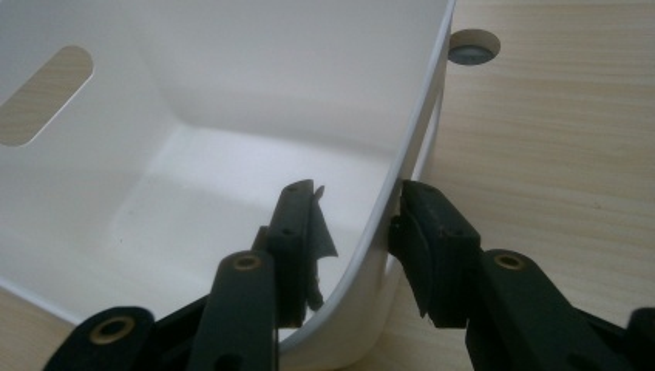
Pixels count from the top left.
(1) What depth would a depth sensor at the camera report for the slot handle at pixel 42,96?
Solution: 16.1 inches.
(2) I want the one farther from the camera, the point at 238,266 or the point at 110,25.
Solution: The point at 110,25.
(3) What is the direct line distance between the point at 238,266 and the slot handle at pixel 42,96?
Solution: 19.4 inches.
(4) Depth estimate for the point at 51,195, please.
Solution: 9.6 inches.
(5) Estimate how far from the lens the point at 200,39 is.
Solution: 10.0 inches.
